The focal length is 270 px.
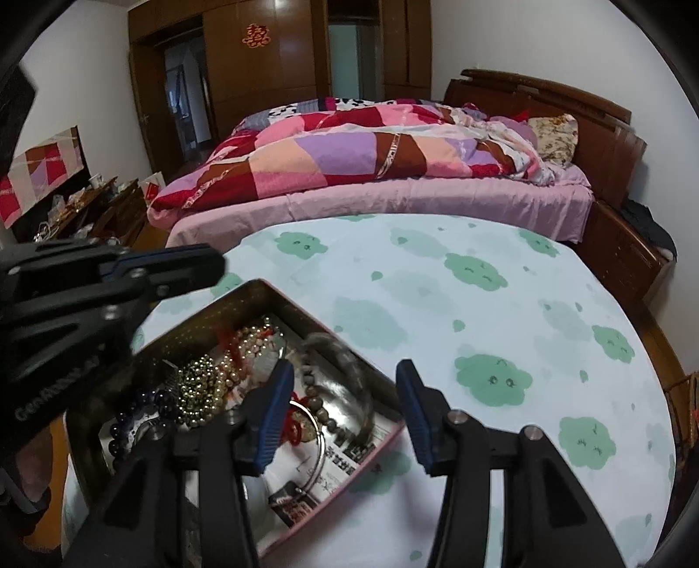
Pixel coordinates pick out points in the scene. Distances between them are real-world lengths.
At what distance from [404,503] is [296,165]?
79.5 cm

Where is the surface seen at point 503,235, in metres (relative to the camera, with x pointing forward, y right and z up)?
(0.282, 0.201, 0.078)

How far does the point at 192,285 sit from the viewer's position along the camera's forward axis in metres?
0.100

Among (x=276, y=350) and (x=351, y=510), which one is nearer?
(x=351, y=510)

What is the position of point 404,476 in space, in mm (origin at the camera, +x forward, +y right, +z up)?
(133, 38, -108)

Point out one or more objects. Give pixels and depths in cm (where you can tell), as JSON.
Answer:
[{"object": "brown bead bracelet", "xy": [322, 409]}, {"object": "red double-happiness sign", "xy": [256, 36]}, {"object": "tin", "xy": [245, 294], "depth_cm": 19.5}]

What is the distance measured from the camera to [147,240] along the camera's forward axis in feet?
5.045

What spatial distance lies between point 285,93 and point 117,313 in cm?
324.6

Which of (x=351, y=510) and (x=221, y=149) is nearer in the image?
(x=351, y=510)

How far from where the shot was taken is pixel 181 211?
700 mm

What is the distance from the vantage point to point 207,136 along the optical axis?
371.2 cm

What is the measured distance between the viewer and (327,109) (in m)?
1.517

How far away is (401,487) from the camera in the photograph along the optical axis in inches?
5.03

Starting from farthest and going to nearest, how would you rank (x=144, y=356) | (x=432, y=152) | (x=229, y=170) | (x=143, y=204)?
(x=143, y=204)
(x=432, y=152)
(x=229, y=170)
(x=144, y=356)

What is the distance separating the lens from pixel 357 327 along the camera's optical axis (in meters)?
0.214

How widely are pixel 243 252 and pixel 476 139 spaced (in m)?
1.135

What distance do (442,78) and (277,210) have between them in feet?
10.063

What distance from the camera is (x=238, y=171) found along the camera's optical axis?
2.319ft
